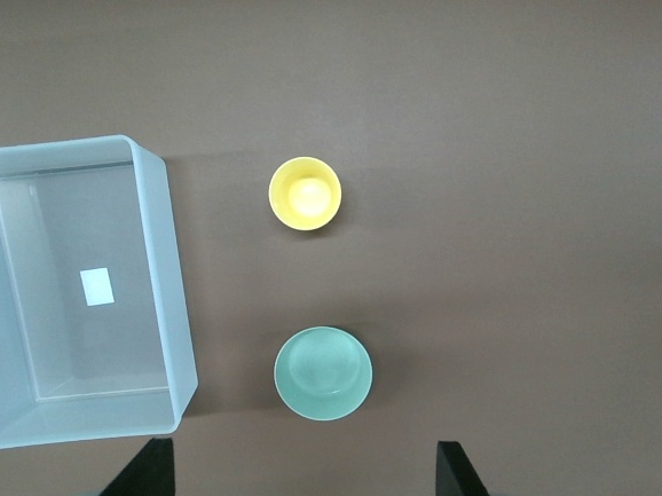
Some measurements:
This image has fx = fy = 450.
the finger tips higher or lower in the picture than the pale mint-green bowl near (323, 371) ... lower
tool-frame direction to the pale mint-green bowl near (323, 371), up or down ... down
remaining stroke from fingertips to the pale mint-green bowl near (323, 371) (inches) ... 16
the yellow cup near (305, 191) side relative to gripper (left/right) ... left
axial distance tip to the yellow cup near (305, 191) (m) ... 0.39
